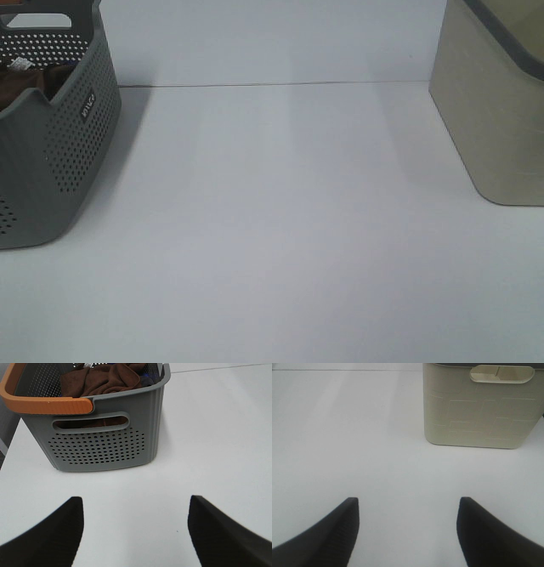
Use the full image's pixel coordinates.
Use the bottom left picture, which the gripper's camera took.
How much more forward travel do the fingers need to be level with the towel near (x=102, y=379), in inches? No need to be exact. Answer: About 16in.
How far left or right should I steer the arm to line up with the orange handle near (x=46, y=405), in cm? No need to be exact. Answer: Something like 12cm to the left.
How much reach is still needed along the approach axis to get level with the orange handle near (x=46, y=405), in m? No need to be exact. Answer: About 0.21m, forward only.
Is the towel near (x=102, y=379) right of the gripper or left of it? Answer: My answer: left.
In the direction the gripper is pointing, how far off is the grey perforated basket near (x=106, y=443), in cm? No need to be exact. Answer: 26cm more.
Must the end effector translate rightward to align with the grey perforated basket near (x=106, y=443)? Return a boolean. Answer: false
